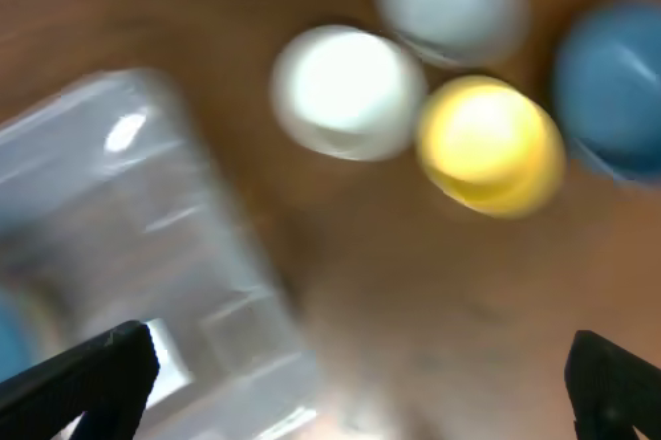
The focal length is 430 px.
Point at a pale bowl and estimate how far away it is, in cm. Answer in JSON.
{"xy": [450, 7], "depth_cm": 44.3}
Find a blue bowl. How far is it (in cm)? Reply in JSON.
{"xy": [643, 88], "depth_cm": 44.4}
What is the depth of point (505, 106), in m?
0.436
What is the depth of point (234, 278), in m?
0.420
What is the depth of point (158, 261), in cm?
41.6
